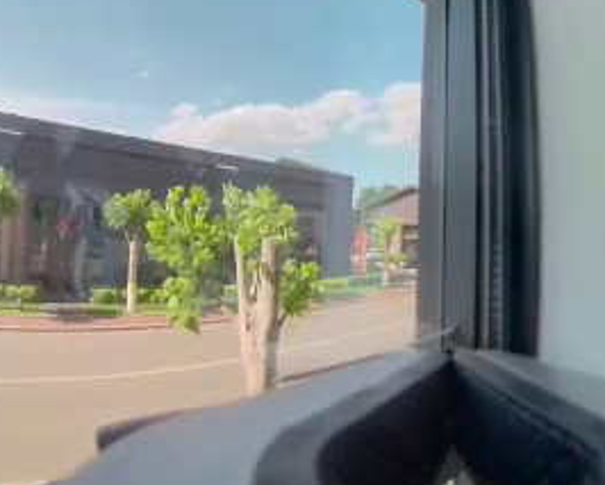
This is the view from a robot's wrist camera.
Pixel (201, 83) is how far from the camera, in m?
about 0.340 m
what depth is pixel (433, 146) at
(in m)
about 0.454 m
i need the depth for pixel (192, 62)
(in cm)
about 33.3 cm
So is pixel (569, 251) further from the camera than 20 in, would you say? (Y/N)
N
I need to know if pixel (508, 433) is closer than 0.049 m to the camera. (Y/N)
N
